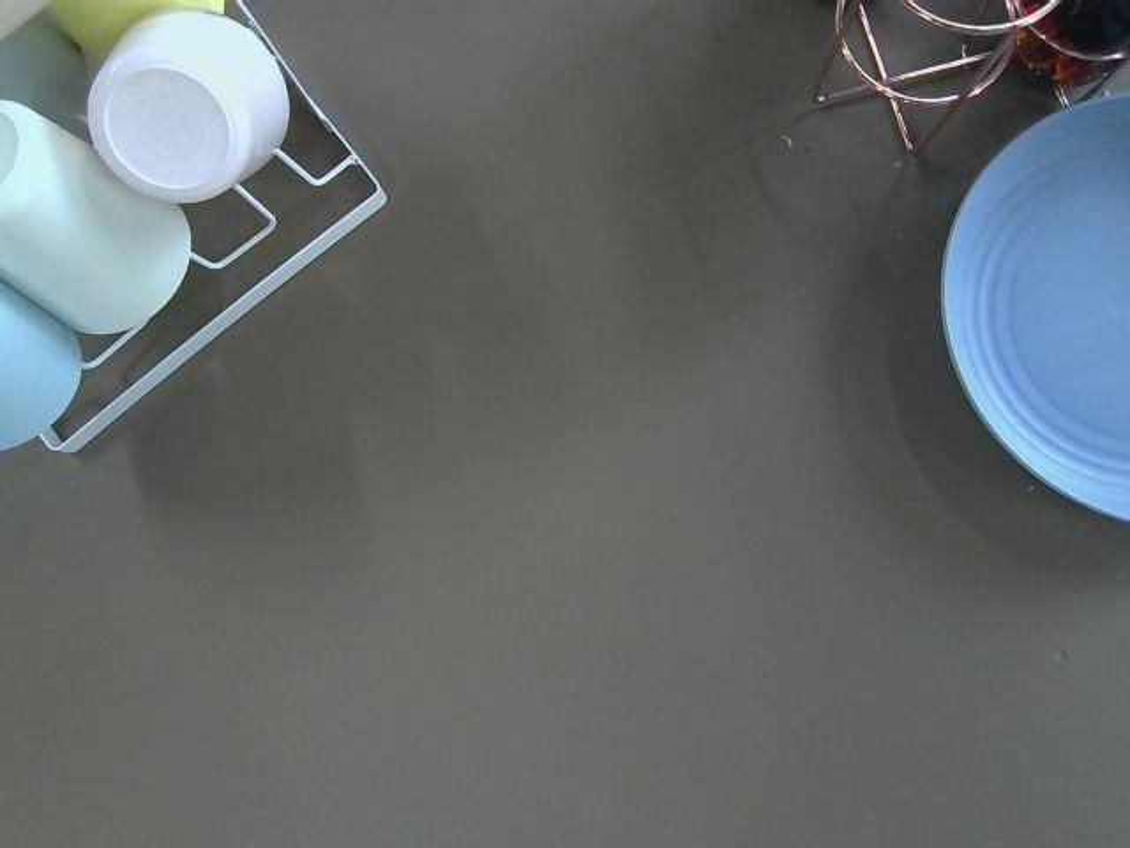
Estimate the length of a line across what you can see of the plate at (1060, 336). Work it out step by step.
Real size: about 18.1 cm
Edges: (1035, 124), (1035, 476)
Size in pixels = 476 - 124 = 352 px
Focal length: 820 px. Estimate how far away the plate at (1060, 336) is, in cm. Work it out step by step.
Depth = focal length * real size / size in pixels = 820 * 18.1 / 352 = 42.2 cm
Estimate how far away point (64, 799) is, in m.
0.433
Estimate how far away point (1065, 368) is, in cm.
43.0
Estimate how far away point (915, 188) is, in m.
0.450
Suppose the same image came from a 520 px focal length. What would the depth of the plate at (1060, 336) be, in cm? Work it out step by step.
Depth = focal length * real size / size in pixels = 520 * 18.1 / 352 = 26.7 cm
